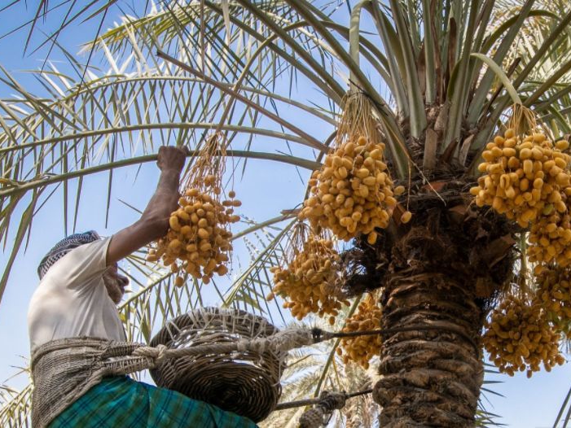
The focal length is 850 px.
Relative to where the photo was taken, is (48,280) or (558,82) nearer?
(48,280)

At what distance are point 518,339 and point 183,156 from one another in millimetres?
1441

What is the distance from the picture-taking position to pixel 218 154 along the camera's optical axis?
3046 millimetres

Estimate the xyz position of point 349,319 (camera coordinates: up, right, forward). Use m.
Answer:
(-0.46, 0.28, 3.70)

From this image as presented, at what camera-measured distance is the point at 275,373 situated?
2.76 m

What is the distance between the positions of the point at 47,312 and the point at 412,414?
4.03ft

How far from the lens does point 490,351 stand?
334 cm

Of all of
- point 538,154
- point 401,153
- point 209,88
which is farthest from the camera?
point 209,88

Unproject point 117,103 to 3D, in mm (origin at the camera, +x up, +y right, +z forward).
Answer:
(533, -811, 4126)

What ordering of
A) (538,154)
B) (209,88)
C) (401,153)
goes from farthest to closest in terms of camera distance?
(209,88) → (401,153) → (538,154)

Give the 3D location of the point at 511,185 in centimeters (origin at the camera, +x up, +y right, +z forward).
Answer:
(8, 65, 247)

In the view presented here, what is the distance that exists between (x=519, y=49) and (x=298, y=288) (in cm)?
298

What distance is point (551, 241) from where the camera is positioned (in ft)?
8.50

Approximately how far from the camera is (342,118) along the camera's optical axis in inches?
109

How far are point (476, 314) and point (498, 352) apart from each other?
295 mm

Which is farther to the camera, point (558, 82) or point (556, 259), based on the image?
point (558, 82)

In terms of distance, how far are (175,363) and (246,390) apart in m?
0.25

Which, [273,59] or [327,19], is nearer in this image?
[327,19]

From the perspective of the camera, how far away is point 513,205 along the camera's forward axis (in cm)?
251

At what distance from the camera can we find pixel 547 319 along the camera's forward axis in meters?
3.17

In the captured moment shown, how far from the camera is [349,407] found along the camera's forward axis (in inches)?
211

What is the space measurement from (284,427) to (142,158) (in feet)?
21.0

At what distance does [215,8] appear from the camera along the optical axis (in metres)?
3.41
